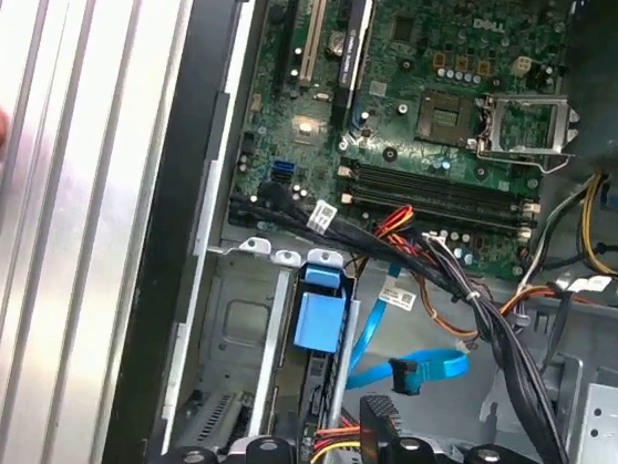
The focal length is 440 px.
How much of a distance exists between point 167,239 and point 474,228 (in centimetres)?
25.2

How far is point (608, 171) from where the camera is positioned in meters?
0.341

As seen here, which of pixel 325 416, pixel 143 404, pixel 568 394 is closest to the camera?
pixel 143 404

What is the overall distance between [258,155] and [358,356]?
0.174 meters

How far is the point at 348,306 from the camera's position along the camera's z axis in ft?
0.723

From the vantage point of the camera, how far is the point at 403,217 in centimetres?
32.4

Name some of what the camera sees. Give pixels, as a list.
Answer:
- light blue flat data cable (416, 368)
- ribbed aluminium worktop (61, 198)

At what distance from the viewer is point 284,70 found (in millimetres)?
358

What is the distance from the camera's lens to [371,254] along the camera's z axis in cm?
29.2

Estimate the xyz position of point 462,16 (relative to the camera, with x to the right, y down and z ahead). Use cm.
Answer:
(12.7, -17.8, 36.8)

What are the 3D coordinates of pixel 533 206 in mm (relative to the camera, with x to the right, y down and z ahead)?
(175, -20, 345)

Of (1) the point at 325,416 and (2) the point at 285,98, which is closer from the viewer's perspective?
(1) the point at 325,416

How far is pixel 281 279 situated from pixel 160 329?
0.200ft

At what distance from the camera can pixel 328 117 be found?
36.0 centimetres

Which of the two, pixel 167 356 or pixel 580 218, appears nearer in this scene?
pixel 167 356

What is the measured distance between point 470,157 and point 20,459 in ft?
1.223

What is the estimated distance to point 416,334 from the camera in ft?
1.204

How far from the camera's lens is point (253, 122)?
35.9 centimetres
